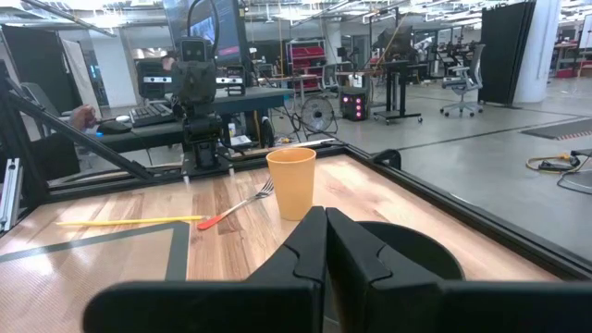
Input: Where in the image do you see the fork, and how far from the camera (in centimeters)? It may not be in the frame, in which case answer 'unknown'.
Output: <235, 208>, 56.2 cm
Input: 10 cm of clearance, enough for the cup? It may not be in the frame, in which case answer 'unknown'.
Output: yes
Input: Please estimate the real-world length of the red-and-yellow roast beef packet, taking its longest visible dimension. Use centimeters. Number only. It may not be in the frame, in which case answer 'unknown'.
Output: unknown
